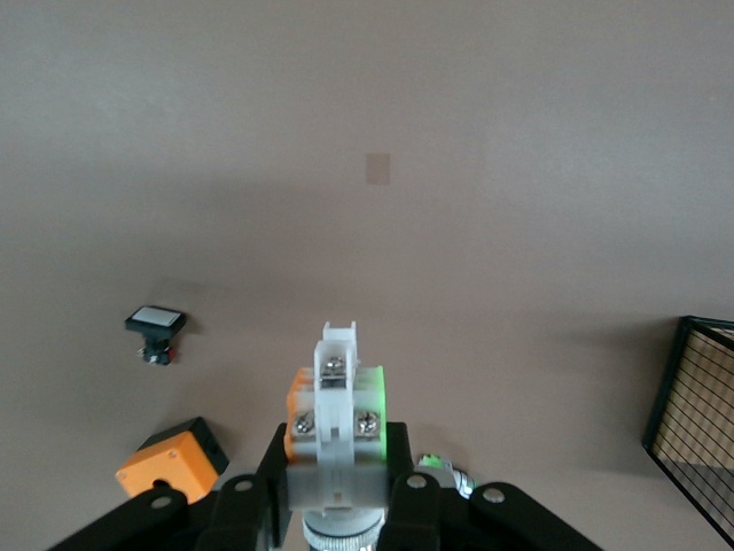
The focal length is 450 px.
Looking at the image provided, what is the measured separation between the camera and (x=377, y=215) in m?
0.439

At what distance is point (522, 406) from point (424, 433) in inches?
4.37

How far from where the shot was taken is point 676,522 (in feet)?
1.675

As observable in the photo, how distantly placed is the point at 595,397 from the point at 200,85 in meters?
0.513

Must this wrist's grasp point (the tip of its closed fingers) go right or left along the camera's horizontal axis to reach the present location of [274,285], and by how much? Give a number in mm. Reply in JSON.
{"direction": "left", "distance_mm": 90}

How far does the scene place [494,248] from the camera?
441mm

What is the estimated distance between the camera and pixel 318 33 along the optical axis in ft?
1.310

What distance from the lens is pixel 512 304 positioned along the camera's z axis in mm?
455

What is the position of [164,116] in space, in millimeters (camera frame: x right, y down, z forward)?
(-199, -158, 426)

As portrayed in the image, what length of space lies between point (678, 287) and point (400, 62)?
34.9 cm

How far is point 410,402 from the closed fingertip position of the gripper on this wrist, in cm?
33.8

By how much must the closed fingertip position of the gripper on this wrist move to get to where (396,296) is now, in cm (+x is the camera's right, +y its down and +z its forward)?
(3.7, -4.5, 29.6)

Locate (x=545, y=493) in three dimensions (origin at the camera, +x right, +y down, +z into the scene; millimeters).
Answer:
(202, 246, 510)

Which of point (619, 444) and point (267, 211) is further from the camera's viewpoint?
point (619, 444)

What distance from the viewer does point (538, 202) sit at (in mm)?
427

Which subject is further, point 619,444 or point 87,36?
point 619,444

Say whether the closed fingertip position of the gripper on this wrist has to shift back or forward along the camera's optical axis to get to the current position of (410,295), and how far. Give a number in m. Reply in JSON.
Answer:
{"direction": "forward", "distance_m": 0.295}

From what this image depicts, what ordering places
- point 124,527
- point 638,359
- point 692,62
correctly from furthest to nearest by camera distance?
point 638,359
point 692,62
point 124,527

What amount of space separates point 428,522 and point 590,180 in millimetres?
405

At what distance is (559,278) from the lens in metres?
0.445

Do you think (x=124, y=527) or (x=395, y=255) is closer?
(x=124, y=527)

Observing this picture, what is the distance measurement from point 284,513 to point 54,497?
1.959 ft

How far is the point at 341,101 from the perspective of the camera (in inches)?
16.28

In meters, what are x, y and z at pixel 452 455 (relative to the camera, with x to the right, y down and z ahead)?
(0.093, 0.199, 0.504)

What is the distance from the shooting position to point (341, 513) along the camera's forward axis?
131 millimetres

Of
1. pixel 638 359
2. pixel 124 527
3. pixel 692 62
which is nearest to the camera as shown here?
pixel 124 527

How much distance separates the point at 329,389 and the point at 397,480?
1.20 inches
